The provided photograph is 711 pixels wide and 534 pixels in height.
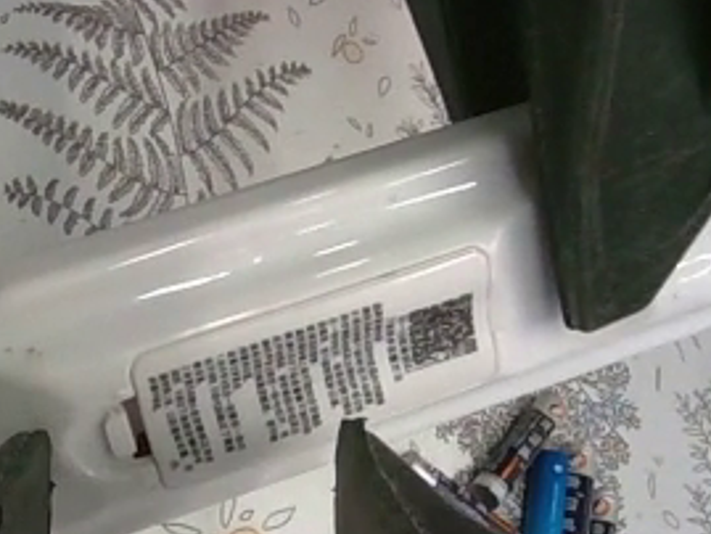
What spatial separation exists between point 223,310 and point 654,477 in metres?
0.228

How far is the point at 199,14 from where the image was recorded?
29.3 centimetres

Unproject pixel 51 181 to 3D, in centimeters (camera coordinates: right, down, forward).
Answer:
(-7.5, -2.1, 24.8)

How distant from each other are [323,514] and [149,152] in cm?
10.3

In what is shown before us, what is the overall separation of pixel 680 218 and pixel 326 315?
54 mm

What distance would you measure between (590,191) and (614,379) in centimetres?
20.2

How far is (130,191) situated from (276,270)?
0.402 feet

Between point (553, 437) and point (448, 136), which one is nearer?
point (448, 136)

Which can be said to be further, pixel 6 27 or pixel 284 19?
pixel 284 19

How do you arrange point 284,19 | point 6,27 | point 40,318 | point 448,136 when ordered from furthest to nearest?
point 284,19
point 6,27
point 448,136
point 40,318

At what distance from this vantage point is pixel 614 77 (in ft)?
0.471

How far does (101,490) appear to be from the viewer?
149 millimetres

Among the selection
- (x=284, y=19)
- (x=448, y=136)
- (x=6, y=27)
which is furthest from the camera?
(x=284, y=19)

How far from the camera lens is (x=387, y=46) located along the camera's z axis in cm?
33.2

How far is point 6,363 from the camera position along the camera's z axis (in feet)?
0.458

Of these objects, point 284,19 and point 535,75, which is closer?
point 535,75

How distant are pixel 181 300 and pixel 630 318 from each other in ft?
0.247

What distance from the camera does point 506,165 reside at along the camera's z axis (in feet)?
0.528

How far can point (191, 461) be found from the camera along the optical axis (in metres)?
0.152

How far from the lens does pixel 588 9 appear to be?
0.436ft

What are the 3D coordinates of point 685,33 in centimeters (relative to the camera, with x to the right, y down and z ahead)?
(4.3, -3.1, 14.8)

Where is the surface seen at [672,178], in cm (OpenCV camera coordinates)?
(4.5, -1.2, 15.7)

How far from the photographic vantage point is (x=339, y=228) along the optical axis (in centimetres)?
15.1
